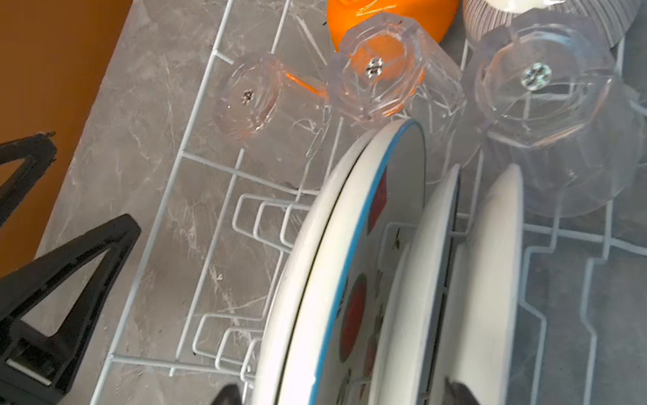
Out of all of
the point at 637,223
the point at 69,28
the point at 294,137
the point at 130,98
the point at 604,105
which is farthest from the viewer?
the point at 69,28

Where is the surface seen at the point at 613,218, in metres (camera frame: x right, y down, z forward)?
(0.177, 0.008, 0.264)

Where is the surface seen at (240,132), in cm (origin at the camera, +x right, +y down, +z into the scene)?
(-5.8, -4.7, 31.3)

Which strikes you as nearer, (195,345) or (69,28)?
(195,345)

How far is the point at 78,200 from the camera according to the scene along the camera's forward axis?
2.151 feet

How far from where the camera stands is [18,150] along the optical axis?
26.4 centimetres

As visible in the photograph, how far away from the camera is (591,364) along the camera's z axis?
10.02 inches

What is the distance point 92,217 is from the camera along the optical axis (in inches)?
24.42

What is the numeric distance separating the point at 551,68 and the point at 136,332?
1.526 feet

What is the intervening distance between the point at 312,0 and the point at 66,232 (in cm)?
46.3

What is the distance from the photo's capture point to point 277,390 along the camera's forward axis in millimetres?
146

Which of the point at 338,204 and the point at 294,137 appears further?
the point at 294,137

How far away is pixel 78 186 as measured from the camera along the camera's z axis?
0.667 metres

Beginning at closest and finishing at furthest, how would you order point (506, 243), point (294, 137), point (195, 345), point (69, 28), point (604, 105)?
point (506, 243) < point (604, 105) < point (294, 137) < point (195, 345) < point (69, 28)

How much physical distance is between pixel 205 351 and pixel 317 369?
0.318 metres

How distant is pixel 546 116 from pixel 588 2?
0.104 metres

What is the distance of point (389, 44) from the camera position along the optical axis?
25.3 centimetres

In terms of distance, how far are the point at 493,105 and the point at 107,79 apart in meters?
0.675

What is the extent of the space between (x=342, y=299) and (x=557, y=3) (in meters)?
0.216

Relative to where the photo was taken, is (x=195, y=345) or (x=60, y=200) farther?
(x=60, y=200)

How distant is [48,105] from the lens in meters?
0.719

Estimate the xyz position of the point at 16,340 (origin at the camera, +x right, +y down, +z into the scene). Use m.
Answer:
(-0.123, 0.050, 0.191)

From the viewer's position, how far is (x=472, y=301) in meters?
0.142
